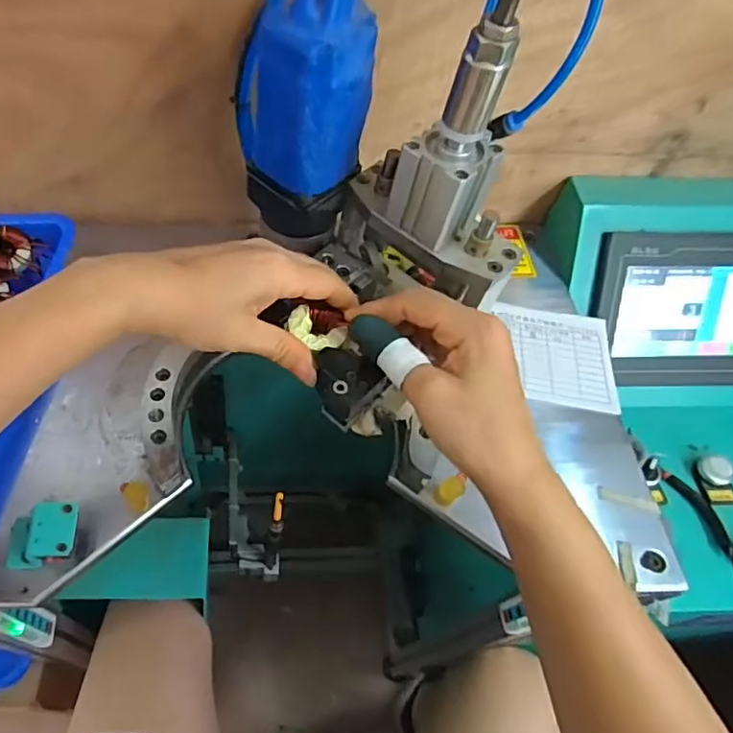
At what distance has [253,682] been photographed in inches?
45.55

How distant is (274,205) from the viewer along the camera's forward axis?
0.397 meters

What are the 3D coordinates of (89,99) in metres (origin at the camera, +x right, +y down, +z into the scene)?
(-0.232, -0.223, 0.432)

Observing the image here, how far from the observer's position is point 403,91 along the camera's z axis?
46.7cm

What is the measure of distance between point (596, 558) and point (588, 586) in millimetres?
14

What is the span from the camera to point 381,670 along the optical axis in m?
1.128

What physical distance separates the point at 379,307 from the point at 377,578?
0.963 metres

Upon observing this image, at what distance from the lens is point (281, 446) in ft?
3.848

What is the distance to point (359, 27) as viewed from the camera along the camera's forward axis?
1.026ft

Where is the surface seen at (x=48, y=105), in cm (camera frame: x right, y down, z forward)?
(-26.7, -21.9, 42.8)

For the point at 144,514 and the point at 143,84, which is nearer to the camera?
the point at 144,514

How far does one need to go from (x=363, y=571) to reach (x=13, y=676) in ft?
2.367

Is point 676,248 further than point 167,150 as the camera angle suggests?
Yes

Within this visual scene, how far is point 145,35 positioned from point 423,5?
7.99 inches

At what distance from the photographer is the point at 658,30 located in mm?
479

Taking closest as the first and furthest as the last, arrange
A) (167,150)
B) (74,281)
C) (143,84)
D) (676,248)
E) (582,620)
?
(74,281)
(582,620)
(143,84)
(167,150)
(676,248)

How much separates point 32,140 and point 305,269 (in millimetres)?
322

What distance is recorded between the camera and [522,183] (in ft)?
1.908

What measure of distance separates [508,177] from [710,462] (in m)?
0.327

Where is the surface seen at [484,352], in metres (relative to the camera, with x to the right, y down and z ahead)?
(0.056, -0.007, 0.307)

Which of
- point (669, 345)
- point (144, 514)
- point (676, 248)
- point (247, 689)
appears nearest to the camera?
point (144, 514)

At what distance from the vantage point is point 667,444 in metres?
0.634

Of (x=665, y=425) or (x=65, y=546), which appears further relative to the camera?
(x=665, y=425)
